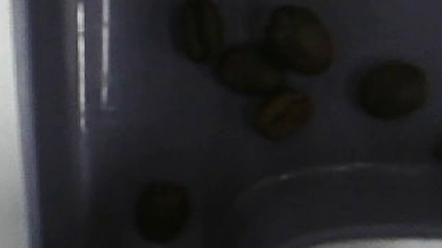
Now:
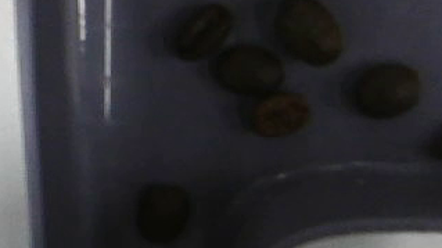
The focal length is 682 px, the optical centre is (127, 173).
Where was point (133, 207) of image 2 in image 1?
moved
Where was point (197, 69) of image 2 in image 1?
moved
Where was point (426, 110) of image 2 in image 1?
moved
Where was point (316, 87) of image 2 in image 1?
moved
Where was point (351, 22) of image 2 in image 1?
moved
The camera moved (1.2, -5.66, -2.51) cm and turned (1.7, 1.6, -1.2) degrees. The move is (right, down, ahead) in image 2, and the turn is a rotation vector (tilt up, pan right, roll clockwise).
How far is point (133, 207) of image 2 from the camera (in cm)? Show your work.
Match in image 1: it moved, so can't triangulate
Estimated depth ≈ 12.8 cm
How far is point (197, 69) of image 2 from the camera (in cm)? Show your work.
Match in image 1: it moved, so can't triangulate
Estimated depth ≈ 12.3 cm
